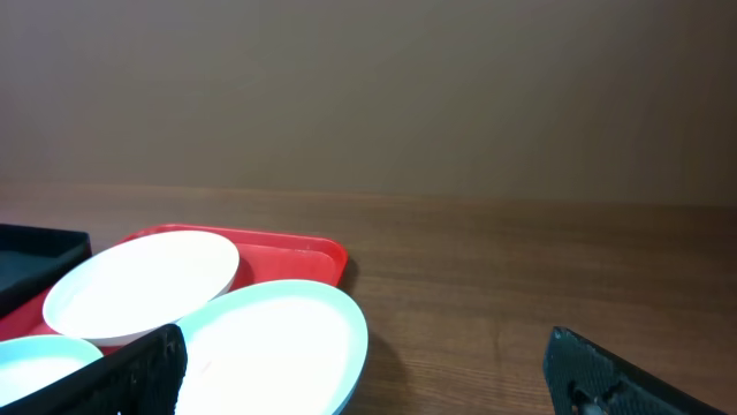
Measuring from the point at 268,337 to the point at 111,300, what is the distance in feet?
0.61

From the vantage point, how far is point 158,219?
56.1 cm

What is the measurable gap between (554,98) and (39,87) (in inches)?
33.36

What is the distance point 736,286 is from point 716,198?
0.21 meters

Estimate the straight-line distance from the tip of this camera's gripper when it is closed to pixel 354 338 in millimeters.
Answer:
216

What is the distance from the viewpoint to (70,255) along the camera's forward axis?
41.0 centimetres

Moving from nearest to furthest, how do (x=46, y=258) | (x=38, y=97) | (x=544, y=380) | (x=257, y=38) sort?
1. (x=544, y=380)
2. (x=46, y=258)
3. (x=257, y=38)
4. (x=38, y=97)

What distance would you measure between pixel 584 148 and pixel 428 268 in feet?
1.00

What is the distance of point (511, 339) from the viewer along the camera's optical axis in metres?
0.33

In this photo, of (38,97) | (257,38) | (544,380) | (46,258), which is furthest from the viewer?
(38,97)

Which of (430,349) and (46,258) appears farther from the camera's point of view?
(46,258)

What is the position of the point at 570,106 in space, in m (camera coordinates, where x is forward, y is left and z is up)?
(0.516, -0.286, 0.138)

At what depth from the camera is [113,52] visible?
59.8cm

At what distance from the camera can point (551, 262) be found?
1.442ft

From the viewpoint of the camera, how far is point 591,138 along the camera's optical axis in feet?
1.74

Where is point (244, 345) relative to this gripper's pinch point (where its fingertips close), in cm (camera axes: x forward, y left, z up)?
(22.9, 10.5, -8.6)

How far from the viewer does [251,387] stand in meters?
0.29

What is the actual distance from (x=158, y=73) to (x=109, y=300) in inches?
15.19

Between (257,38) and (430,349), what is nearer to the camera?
(430,349)

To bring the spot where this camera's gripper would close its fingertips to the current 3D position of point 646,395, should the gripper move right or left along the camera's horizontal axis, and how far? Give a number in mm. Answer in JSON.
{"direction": "right", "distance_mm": 47}

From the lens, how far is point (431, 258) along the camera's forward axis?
453mm

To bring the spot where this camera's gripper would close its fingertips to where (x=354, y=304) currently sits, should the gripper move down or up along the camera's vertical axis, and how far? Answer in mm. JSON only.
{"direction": "down", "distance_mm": 50}

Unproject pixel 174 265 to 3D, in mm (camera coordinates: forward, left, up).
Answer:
(440, 226, -71)

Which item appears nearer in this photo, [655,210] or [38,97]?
[655,210]

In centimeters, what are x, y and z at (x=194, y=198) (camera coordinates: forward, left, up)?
(62.9, 28.9, 1.2)

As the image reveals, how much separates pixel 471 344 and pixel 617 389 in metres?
0.28

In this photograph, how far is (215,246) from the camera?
45.4cm
